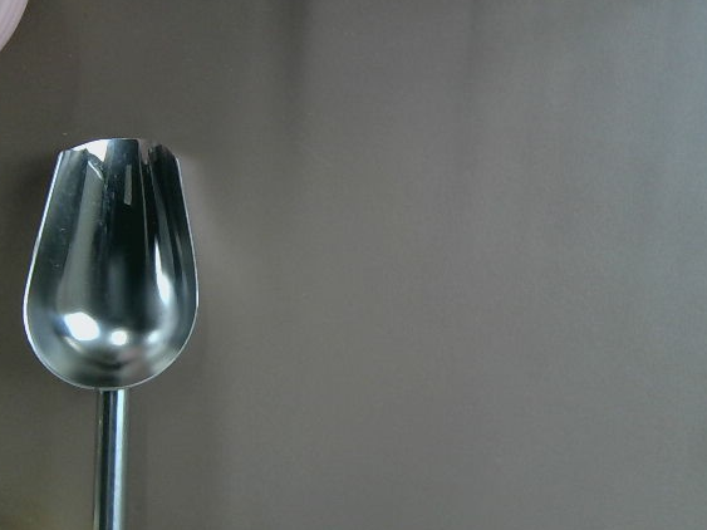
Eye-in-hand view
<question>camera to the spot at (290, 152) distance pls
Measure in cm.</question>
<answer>Roughly 36.4 centimeters.</answer>
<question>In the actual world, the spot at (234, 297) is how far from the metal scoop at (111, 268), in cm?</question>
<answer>It's about 7.6 centimeters.</answer>
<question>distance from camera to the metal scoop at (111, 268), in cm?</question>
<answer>It's roughly 34.4 centimeters from the lens.</answer>
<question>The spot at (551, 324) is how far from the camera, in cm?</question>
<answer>It's 39.0 centimeters away.</answer>
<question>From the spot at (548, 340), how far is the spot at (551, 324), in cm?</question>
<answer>It comes to 1.1 centimeters.</answer>
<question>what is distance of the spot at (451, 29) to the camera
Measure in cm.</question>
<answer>That's 36.1 centimeters.</answer>
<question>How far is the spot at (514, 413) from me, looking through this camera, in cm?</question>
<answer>The spot at (514, 413) sits about 39.7 centimeters away.</answer>
